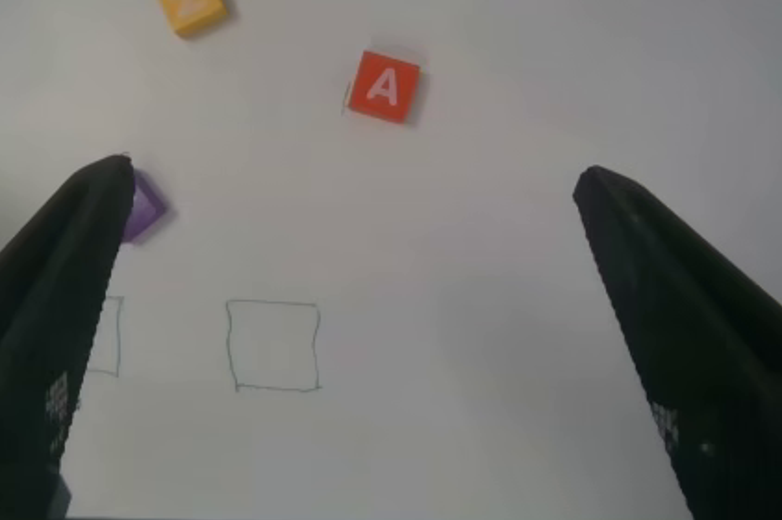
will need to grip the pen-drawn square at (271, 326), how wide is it About 4.7 cm.
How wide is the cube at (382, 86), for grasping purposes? About 3.0 cm.
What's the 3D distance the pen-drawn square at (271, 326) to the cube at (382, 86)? Approximately 14.1 cm.
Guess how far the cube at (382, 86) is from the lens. Maybe 30.6 cm.
